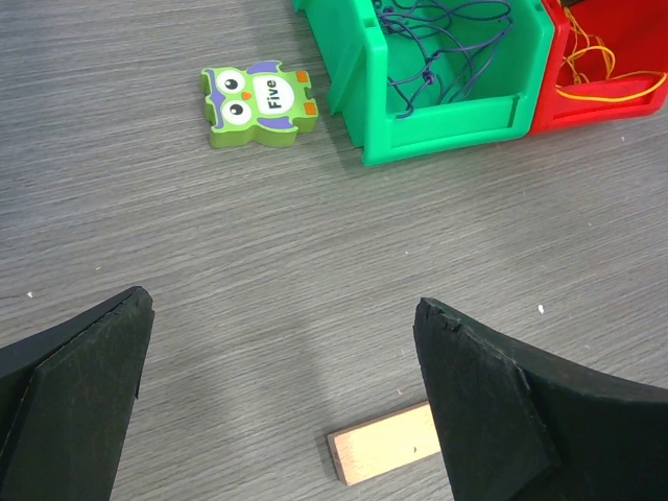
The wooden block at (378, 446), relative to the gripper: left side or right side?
Right, that's it.

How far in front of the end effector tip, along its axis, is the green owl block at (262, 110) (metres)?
Around 0.165 metres forward.

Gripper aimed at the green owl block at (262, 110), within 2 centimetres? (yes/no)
No

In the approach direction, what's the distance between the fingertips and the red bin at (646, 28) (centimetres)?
23.7 centimetres forward.

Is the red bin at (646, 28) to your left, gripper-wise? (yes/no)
No

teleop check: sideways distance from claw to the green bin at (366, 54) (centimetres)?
From here, 4.4 centimetres to the right.

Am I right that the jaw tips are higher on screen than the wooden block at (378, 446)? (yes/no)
Yes.

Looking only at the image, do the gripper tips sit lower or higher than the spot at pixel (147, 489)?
The gripper tips are higher in the image.

